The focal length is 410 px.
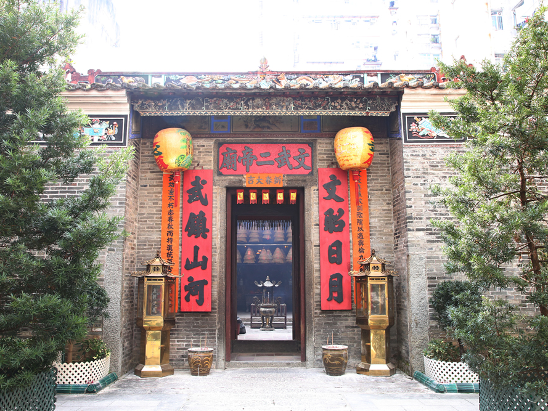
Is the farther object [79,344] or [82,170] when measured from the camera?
[79,344]

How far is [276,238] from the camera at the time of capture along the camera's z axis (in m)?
15.2

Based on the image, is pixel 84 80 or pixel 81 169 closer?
pixel 81 169

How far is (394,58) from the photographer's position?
22577 mm

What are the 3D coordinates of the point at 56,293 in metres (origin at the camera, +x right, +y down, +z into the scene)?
(-1.72, 0.70, 3.19)

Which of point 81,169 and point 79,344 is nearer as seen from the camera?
point 81,169

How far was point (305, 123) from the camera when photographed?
6954mm

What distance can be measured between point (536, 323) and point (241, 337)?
742cm

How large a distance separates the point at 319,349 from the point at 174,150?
382cm

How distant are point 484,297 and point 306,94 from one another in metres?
4.12

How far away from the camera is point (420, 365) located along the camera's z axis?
574 centimetres

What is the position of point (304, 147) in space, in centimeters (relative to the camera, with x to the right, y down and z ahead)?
(52, -98, 693)

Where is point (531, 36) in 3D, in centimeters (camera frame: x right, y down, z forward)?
(207, -137, 334)

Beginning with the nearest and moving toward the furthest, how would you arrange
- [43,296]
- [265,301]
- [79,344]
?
[43,296]
[79,344]
[265,301]

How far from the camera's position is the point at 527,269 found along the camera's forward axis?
3521mm

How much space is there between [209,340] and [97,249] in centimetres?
347

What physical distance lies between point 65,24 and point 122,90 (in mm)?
2578

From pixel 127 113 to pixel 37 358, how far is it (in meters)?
4.10

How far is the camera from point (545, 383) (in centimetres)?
301

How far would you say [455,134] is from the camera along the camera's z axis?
3.71m

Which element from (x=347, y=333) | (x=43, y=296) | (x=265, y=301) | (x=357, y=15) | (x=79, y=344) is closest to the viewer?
(x=43, y=296)

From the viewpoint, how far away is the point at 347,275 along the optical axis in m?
6.51

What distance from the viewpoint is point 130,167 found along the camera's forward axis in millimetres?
6296
